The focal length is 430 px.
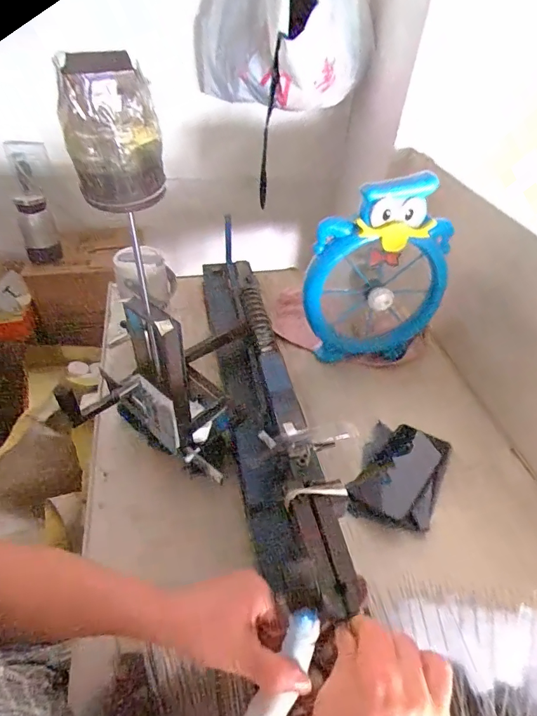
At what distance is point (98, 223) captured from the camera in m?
1.242

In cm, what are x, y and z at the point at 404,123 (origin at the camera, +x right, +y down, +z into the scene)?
(27.9, -48.1, 87.5)

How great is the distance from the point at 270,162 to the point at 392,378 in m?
0.702

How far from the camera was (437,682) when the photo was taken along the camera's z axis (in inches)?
10.27

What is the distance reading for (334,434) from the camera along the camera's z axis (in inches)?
17.08

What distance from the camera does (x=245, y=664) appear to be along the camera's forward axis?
12.62 inches

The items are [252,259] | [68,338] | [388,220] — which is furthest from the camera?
[252,259]

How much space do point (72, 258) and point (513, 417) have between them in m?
1.072

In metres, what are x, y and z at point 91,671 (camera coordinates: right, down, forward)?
(-0.170, 0.301, 0.409)

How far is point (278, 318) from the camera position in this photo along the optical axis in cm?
89.2

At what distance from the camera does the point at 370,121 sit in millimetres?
1037

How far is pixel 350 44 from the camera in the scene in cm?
81.3

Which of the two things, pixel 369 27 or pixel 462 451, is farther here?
pixel 369 27

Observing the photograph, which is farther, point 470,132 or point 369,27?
point 470,132

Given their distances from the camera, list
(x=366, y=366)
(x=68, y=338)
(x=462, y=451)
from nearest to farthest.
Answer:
(x=462, y=451) → (x=366, y=366) → (x=68, y=338)

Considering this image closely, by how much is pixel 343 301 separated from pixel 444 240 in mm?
176

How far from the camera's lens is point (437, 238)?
639 mm

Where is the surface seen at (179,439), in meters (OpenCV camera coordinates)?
(-0.107, 0.098, 0.513)

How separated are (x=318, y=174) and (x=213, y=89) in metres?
0.351

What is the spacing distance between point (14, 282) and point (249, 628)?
3.864ft

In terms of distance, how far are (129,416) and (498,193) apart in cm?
131.1

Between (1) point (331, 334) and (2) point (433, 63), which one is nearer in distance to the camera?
(1) point (331, 334)

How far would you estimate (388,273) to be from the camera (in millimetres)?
695
